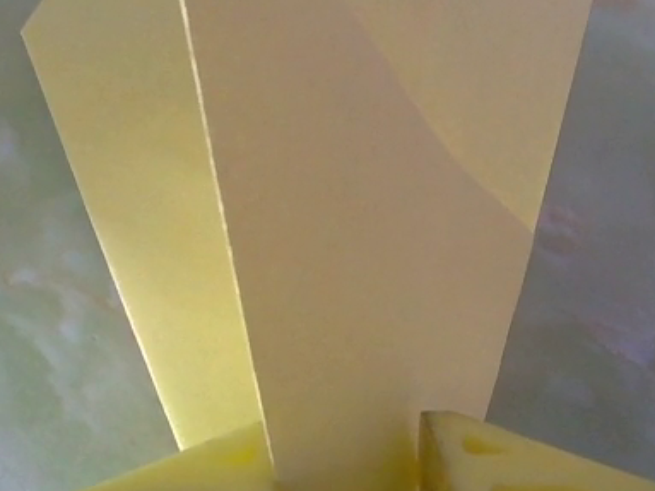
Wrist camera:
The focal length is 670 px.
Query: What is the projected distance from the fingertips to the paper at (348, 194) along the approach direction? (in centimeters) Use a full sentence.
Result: In the gripper's forward direction, the gap from the tips to the paper at (348, 194) measures 2.1 centimetres.
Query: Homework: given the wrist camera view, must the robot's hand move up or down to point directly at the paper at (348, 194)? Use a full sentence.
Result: As shown by the wrist cam, the gripper reaches the paper at (348, 194) in aim by moving up.
